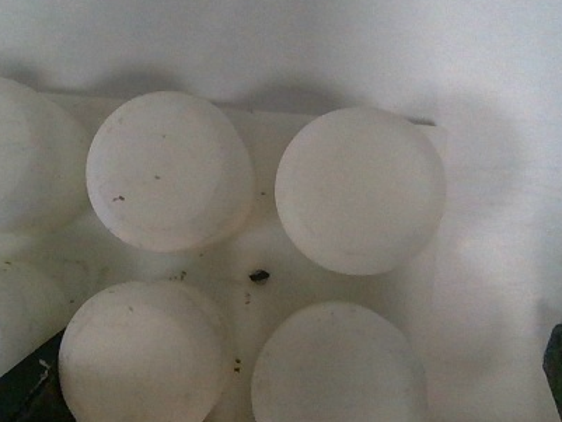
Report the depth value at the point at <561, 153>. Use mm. 104
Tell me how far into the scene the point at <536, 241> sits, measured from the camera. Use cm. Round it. 10
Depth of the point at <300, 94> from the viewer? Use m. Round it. 0.11
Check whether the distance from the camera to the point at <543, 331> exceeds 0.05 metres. Yep
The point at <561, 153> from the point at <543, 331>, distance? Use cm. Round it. 3
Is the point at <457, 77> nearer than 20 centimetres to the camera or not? Yep
